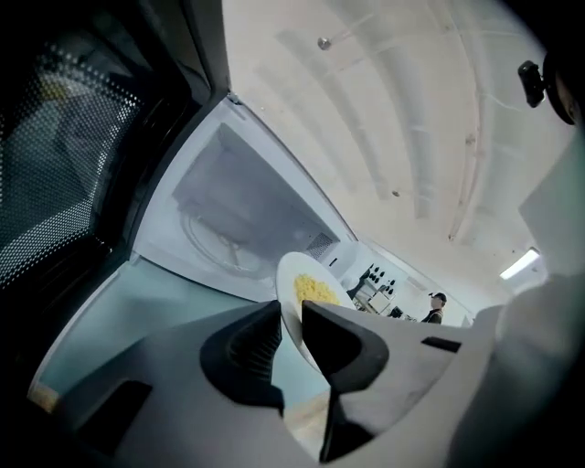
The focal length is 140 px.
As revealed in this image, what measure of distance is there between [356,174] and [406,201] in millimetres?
1818

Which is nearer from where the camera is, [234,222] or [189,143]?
[189,143]

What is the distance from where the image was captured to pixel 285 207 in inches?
18.90

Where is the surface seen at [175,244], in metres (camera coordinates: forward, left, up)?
(0.174, 0.176, -0.016)

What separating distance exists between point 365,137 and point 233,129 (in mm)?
3943

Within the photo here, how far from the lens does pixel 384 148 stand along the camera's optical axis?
8.636 feet

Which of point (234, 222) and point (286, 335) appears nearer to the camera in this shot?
point (286, 335)

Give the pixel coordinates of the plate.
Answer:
(290, 272)

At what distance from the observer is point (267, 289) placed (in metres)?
0.280

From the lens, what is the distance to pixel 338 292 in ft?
0.550

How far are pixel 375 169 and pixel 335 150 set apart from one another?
135.3 centimetres

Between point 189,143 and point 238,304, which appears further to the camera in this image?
point 238,304

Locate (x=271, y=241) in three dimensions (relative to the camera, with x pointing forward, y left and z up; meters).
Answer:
(0.453, 0.069, -0.026)

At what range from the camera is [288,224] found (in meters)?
0.436

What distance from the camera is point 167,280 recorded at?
0.537ft

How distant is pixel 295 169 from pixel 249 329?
17.7 cm

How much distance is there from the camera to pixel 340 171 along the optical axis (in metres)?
4.504

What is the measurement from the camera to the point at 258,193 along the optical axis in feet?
1.411
